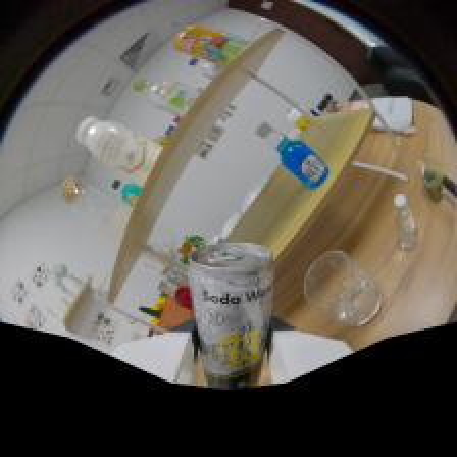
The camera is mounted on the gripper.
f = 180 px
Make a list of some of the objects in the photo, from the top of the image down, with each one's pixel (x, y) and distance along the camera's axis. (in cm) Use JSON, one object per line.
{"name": "white plastic bottle", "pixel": [176, 98], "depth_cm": 14.4}
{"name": "white plastic bottle", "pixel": [117, 145], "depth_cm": 15.3}
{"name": "wooden shelf", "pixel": [180, 147], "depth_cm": 17.0}
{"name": "blue liquid bottle", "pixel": [300, 160], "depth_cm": 17.9}
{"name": "small clear bottle", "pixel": [88, 202], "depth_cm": 18.2}
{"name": "wooden shelf", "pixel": [284, 209], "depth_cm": 24.8}
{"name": "clear drinking glass", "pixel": [335, 284], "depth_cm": 19.6}

